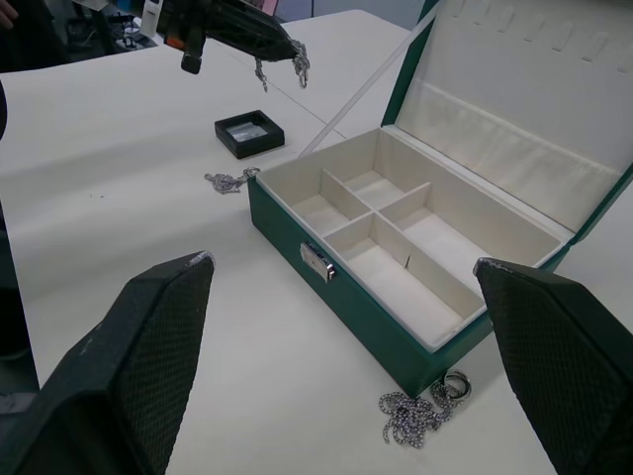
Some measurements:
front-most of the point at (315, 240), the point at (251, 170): point at (315, 240)
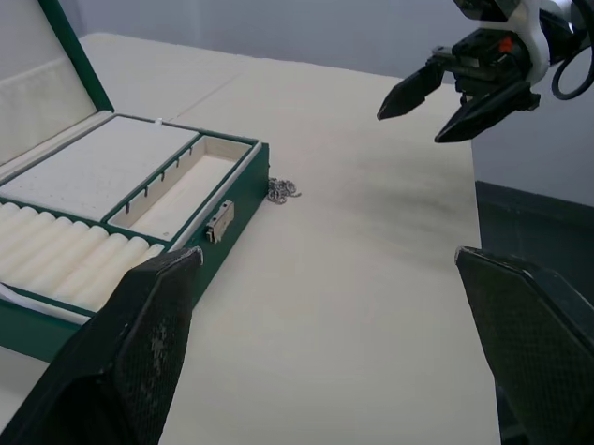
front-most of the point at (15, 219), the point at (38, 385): point at (38, 385)
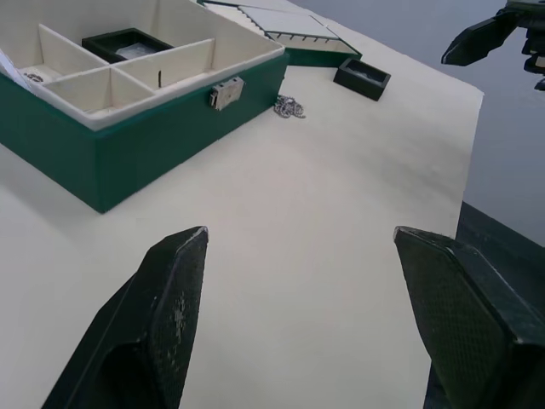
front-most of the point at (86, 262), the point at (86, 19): point at (86, 262)
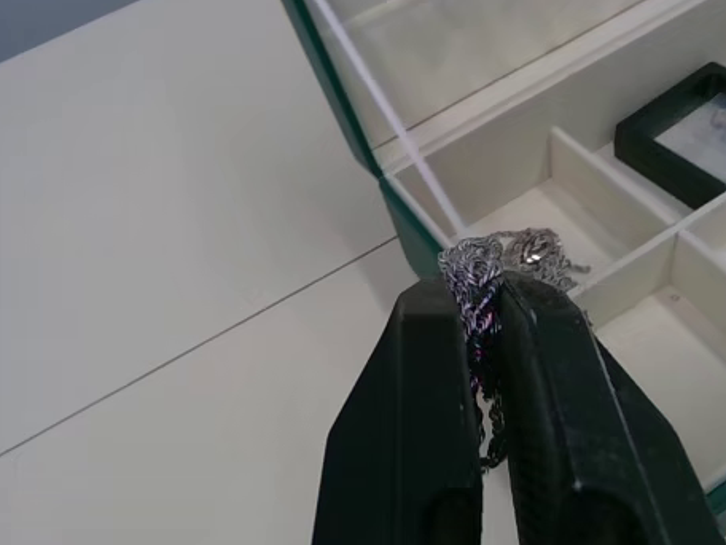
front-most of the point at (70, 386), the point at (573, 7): point at (573, 7)
